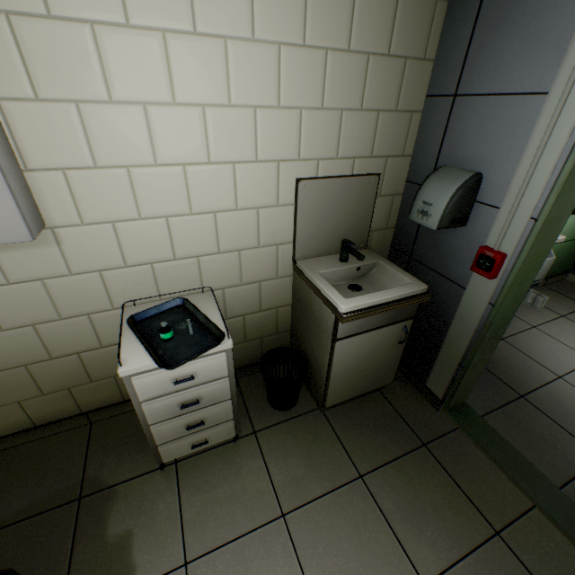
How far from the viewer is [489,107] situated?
143cm

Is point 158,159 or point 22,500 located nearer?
point 158,159

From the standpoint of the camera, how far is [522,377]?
94.0 inches

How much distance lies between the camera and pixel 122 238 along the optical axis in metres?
1.47

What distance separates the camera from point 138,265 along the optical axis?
157 cm

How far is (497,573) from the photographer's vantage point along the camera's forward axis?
1.37 m

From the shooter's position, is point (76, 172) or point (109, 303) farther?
point (109, 303)

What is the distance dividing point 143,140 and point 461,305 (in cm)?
195

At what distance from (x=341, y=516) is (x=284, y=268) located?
1.46 m

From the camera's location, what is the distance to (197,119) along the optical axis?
4.39ft

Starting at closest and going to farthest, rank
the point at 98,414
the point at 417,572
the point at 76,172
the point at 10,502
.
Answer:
1. the point at 76,172
2. the point at 417,572
3. the point at 10,502
4. the point at 98,414

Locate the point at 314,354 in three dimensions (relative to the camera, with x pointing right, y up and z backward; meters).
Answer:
(0.18, -0.45, -1.94)

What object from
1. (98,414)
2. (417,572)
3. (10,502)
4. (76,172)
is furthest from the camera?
(98,414)

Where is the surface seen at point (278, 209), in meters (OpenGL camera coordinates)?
(-0.05, 0.47, -1.73)

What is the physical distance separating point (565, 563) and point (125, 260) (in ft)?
8.80

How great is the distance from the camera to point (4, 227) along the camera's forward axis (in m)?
1.10

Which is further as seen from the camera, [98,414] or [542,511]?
[98,414]

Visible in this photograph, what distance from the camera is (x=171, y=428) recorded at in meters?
1.54

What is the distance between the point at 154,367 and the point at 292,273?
1.06 metres

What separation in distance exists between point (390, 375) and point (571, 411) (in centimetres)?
138

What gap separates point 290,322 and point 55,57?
1.86 metres

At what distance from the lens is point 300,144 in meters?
1.58

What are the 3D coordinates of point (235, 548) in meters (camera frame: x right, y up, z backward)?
(-0.26, -1.29, -1.42)
